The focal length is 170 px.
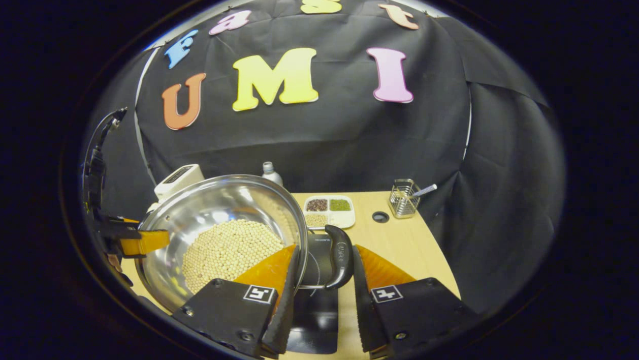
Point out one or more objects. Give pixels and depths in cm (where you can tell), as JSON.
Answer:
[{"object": "black side handle", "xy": [340, 256], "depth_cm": 12.0}, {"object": "black induction cooktop", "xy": [315, 311]}]

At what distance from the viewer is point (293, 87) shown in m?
0.540

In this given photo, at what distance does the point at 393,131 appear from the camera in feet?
1.931

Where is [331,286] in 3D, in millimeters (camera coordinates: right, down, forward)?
(9, 89, 96)

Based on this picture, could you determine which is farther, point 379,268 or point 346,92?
point 346,92

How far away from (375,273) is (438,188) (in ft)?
2.768

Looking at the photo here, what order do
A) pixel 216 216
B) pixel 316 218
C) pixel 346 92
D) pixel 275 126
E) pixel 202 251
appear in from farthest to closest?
pixel 275 126, pixel 346 92, pixel 316 218, pixel 216 216, pixel 202 251

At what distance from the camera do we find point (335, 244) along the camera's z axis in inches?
5.22

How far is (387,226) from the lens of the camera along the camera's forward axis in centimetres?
42.7

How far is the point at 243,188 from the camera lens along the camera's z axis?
256 mm

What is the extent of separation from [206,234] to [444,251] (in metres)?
1.101

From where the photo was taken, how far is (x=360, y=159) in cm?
66.4

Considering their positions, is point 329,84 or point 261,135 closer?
point 329,84

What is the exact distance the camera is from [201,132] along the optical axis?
0.596 meters

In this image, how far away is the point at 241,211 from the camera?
9.97 inches

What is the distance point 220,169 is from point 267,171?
0.437 meters

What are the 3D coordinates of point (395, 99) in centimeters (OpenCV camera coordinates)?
(29.8, -35.9, 51.5)

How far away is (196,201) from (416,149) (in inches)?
30.68
